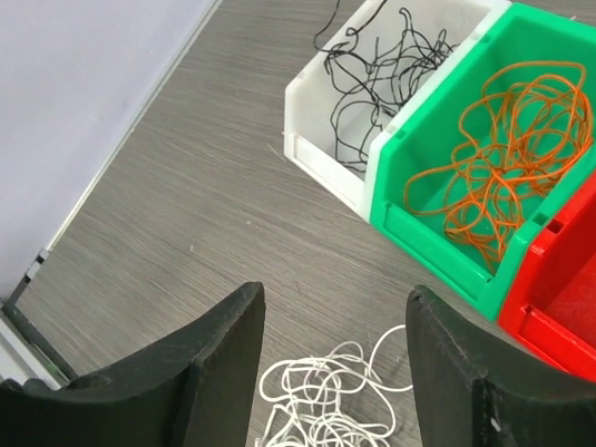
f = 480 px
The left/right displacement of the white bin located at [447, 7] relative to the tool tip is 8.7cm to the right.
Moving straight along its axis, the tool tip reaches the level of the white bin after 29.6cm.
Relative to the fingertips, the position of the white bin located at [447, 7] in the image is higher.
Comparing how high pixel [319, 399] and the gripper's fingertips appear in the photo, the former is lower.
